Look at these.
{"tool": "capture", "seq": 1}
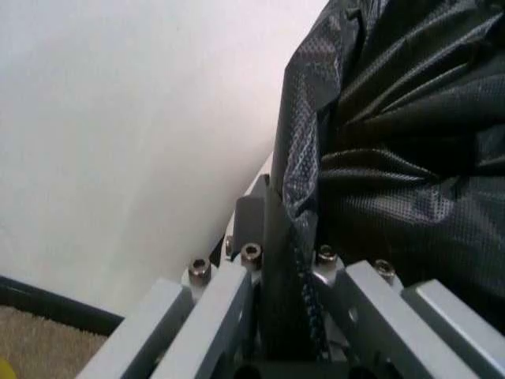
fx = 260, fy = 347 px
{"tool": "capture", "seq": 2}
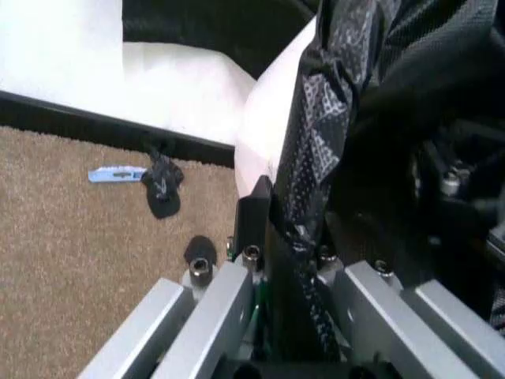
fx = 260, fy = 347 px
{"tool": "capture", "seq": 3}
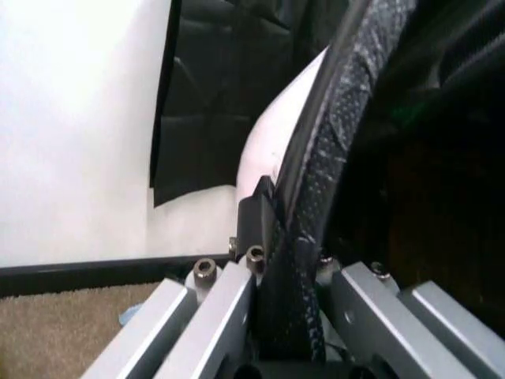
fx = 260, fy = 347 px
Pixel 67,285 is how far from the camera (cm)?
46.2cm.
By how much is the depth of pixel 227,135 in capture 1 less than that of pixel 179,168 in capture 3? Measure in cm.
7.5cm.
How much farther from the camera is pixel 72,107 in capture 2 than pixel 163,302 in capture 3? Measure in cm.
34.9cm.
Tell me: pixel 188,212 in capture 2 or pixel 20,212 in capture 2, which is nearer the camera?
Pixel 20,212 in capture 2.
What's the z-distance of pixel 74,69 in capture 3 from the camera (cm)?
31.3cm.
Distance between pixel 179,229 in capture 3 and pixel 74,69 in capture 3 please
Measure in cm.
27.8cm.
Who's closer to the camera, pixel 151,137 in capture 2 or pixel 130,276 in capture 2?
Pixel 130,276 in capture 2.
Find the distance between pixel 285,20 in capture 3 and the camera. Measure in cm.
37.2cm.
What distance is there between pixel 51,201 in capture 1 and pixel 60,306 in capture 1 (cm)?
17.9cm.
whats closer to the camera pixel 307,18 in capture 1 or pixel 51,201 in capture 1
Pixel 307,18 in capture 1.
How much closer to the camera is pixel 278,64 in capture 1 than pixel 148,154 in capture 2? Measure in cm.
22.7cm.
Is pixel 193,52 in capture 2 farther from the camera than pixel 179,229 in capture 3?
No.
